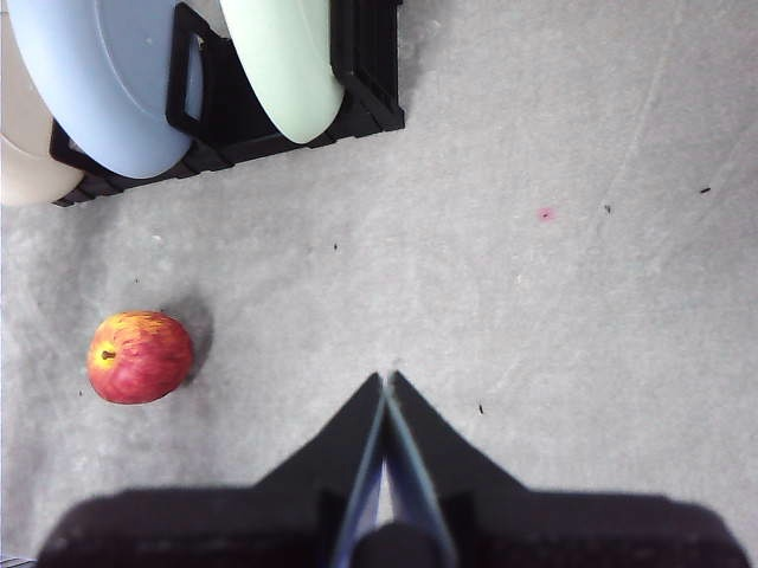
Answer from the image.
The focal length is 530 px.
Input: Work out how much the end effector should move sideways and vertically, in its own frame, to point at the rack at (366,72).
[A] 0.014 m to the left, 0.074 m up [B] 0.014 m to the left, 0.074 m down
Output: [A]
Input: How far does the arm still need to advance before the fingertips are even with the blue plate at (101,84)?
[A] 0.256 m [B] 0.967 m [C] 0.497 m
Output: [A]
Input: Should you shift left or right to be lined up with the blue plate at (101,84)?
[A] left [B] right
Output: [A]
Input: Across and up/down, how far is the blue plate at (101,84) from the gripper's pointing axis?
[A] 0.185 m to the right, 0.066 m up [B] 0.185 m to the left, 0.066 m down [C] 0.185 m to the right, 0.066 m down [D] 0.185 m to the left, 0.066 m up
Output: [D]
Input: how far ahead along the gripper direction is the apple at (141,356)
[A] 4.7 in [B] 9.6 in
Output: [B]
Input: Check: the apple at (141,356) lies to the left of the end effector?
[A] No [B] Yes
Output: [B]
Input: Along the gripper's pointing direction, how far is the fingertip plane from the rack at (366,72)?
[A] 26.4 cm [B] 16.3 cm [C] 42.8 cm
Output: [A]
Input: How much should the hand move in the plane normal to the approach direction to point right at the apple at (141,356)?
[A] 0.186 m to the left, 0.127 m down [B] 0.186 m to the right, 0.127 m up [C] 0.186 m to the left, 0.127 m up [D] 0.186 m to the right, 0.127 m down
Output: [A]
